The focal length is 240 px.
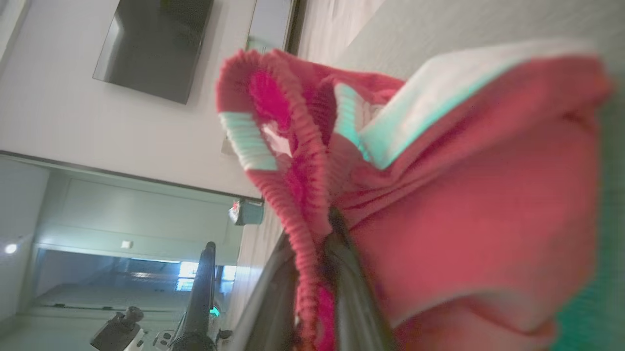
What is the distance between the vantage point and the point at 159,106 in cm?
183.0

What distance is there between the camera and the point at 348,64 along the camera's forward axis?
35.5 centimetres

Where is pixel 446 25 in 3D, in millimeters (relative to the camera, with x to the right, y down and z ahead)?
(97, -125, 171)

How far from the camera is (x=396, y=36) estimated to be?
0.237 meters

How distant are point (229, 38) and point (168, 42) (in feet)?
1.539

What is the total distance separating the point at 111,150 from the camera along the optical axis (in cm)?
172.7

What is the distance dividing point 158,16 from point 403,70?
233.1 centimetres

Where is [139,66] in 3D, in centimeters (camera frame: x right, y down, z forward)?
(-126.4, -94.2, 170.7)

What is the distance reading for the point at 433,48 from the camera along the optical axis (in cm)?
17.9

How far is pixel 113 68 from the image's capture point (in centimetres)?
165.3

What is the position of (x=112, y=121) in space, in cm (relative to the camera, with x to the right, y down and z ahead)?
(-148.1, -54.8, 172.5)

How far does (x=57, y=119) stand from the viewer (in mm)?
1602

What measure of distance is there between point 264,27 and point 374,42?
2227 mm

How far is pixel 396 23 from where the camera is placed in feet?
0.797

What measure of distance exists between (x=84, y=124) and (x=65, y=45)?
572 millimetres

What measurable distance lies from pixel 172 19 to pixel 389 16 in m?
2.219

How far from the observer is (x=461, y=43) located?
6.05 inches
